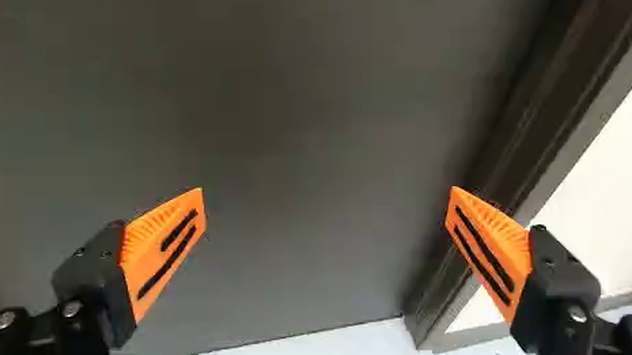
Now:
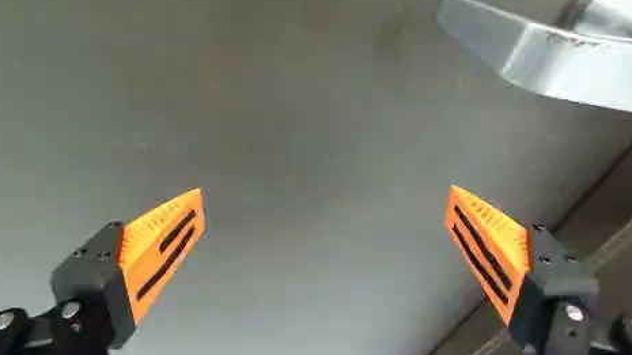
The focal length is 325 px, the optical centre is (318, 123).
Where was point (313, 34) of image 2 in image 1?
out of view
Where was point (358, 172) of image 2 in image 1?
[376, 16]
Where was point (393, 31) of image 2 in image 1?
out of view
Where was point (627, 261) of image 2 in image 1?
[583, 48]
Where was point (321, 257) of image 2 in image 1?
[357, 110]
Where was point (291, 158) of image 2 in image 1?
[327, 10]
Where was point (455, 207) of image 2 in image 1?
on the gripper
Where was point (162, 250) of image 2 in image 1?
on the gripper
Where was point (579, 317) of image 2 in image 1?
on the gripper
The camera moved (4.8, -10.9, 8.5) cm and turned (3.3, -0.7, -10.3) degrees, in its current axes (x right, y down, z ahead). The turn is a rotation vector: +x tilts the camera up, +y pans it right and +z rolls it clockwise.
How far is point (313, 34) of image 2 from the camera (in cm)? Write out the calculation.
Match in image 1: out of view, so can't triangulate
Depth by eye: about 17.0 cm
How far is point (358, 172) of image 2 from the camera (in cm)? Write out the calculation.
Match in image 1: (376, 16)
Lens distortion: small
Without the rotation = (376, 16) rotated by (-3.3, 0.7, 10.3) degrees = (395, 48)
Disparity in y = 48 - 172 = -124 px
Pixels from centre = 48 - 123 = -75 px
Depth = (focal length * move down - pixels from centre * move ahead) / disparity = (325 * (-10.9) - (-75) * 8.5) / (-124) = (-3542.5 - (-637.5)) / (-124) = -2905 / (-124) = 23.4 cm
